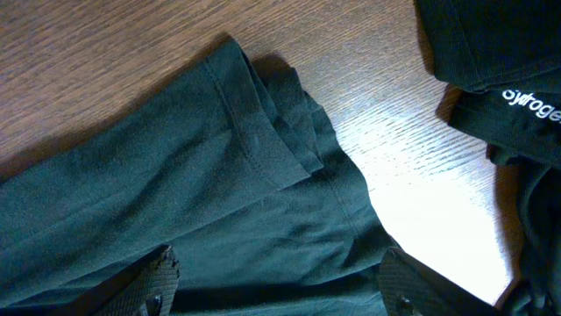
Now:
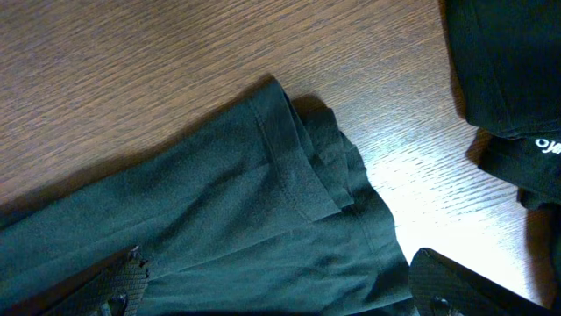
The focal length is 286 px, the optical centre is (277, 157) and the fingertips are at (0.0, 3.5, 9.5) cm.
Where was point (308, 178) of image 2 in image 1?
[272, 142]
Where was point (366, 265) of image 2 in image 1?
[342, 231]
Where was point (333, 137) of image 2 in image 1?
[296, 97]
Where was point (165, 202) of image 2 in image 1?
[122, 178]
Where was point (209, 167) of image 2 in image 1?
[167, 137]
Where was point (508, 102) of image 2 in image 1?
[475, 52]
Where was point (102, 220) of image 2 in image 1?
[56, 202]
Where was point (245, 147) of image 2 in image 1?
[204, 114]
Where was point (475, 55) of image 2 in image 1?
[441, 5]
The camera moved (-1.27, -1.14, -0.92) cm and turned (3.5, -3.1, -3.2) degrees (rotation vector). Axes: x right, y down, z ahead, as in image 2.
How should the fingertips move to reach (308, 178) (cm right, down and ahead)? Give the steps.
Match in image 1: (272, 142)
Lens distortion: small
Without the rotation = (272, 142) rotated by (-3.5, 3.1, 3.2) degrees = (288, 160)
Disparity in x = 288 - 308 = -20 px
Pixels from centre = 288 - 277 = 11 px
Depth = (focal length · move right - pixels from centre · move ahead) / disparity = (286 · (-1.27) - 11 · (-0.92)) / (-20) = (-363.22 - (-10.12)) / (-20) = -353.1 / (-20) = 17.7 cm
Right of the camera = (x - centre x) · depth / focal length = (308 - 277) · 17.7 / 286 = 1.9 cm
Down from the camera = (y - centre y) · depth / focal length = (178 - 157) · 17.7 / 286 = 1.3 cm
Offset = (right, down, depth) - fingertips = (1.9, 1.3, 17.7) - (0.0, 3.5, 9.5) = (1.9, -2.2, 8.2) cm
Between the fingers? no
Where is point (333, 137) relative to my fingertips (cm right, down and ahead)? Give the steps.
Match in image 1: (296, 97)
Lens distortion: small
Without the rotation = (296, 97) rotated by (-3.5, 3.1, 3.2) degrees = (314, 116)
Disparity in y = 116 - 137 = -21 px
Pixels from centre = 116 - 157 = -41 px
Depth = (focal length · move down - pixels from centre · move ahead) / disparity = (286 · (-1.14) - (-41) · (-0.92)) / (-21) = (-326.04 - 37.72) / (-21) = -363.76 / (-21) = 17.3 cm
Right of the camera = (x - centre x) · depth / focal length = (333 - 277) · 17.3 / 286 = 3.4 cm
Down from the camera = (y - centre y) · depth / focal length = (137 - 157) · 17.3 / 286 = -1.2 cm
Offset = (right, down, depth) - fingertips = (3.4, -1.2, 17.3) - (0.0, 3.5, 9.5) = (3.4, -4.7, 7.8) cm
Between the fingers? no
